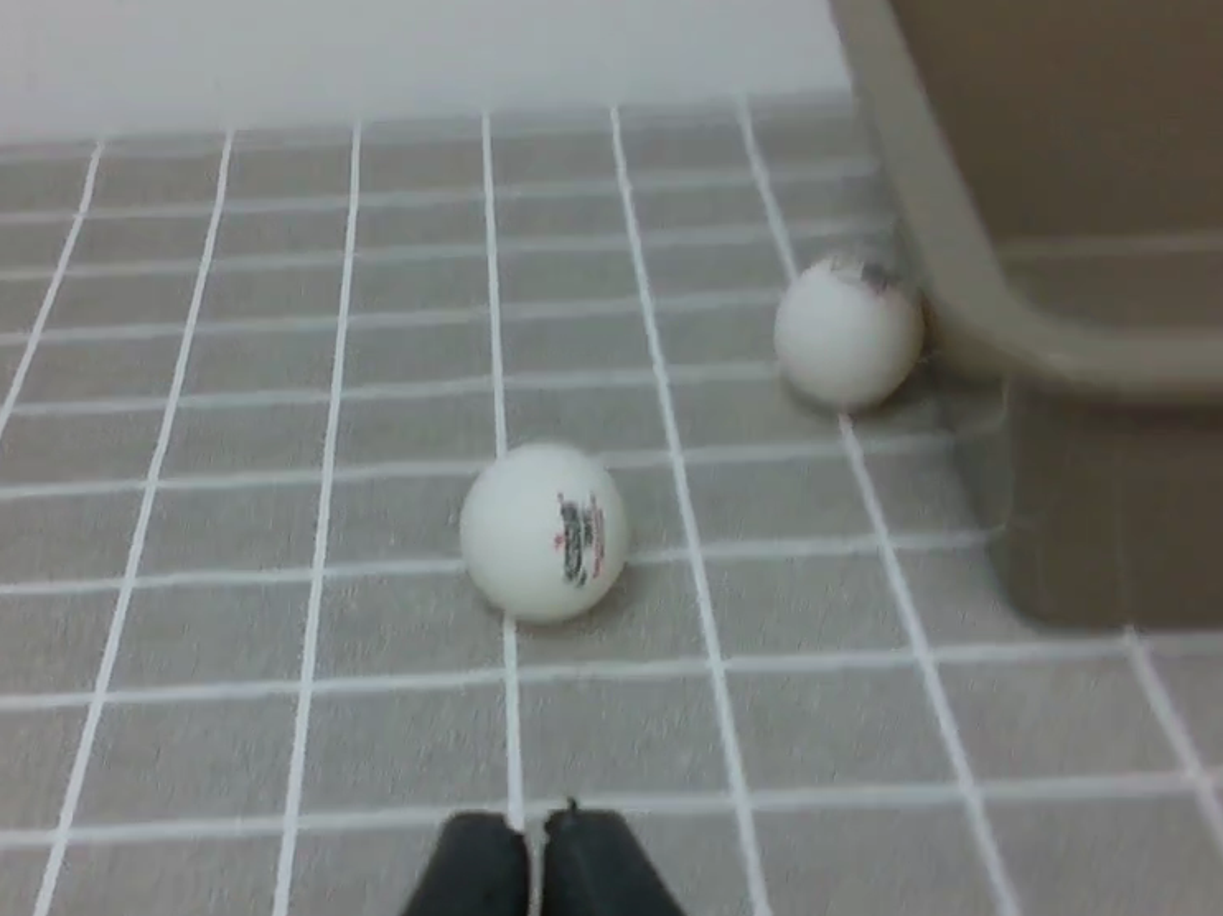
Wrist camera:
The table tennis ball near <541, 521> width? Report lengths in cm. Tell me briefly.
About 4.0 cm, judging by the image.

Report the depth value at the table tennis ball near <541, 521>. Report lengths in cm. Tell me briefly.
Its depth is about 34.1 cm.

